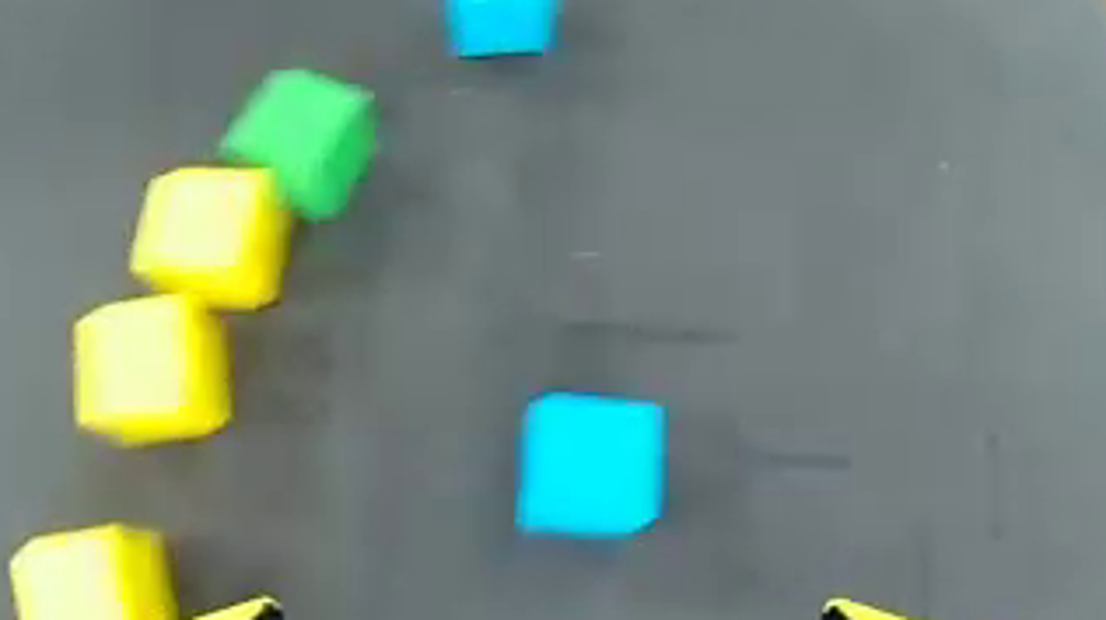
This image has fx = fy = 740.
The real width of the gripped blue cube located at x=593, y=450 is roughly 3.4 centimetres.
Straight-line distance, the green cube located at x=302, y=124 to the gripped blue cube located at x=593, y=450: 12.3 centimetres.
